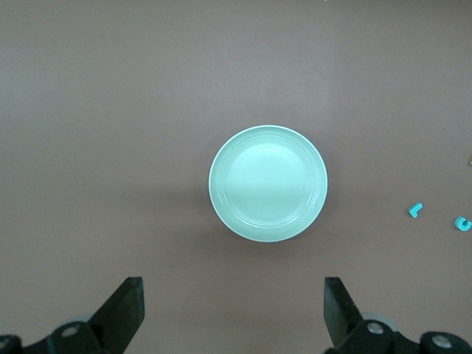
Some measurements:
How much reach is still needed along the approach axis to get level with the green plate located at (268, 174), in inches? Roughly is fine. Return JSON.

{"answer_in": 14}

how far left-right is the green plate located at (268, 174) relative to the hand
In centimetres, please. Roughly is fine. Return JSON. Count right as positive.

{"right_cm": 3}

